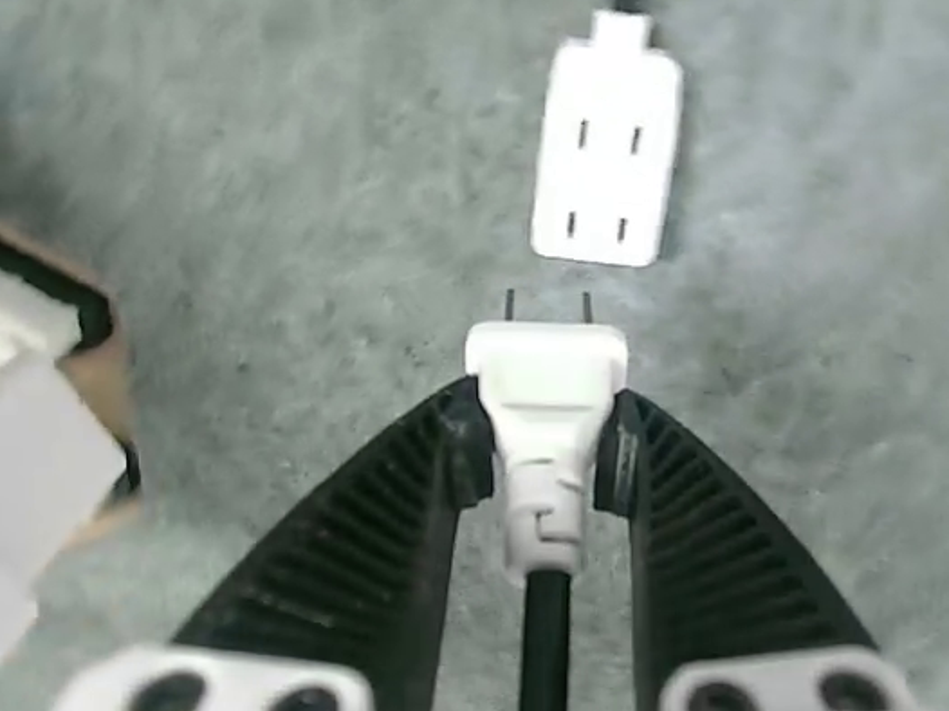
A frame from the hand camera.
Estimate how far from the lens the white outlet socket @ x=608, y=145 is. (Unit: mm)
From the lens, the white outlet socket @ x=608, y=145 is about 206 millimetres away.
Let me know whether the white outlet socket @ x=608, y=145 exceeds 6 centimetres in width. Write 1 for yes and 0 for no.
0
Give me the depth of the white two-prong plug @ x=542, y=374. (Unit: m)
From the lens, the white two-prong plug @ x=542, y=374 is about 0.128 metres away.
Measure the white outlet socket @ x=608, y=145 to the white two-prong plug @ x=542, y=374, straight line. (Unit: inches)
The distance separating the white outlet socket @ x=608, y=145 and the white two-prong plug @ x=542, y=374 is roughly 3.6 inches.
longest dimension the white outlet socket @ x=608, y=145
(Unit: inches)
The estimated length of the white outlet socket @ x=608, y=145 is 2.5 inches.
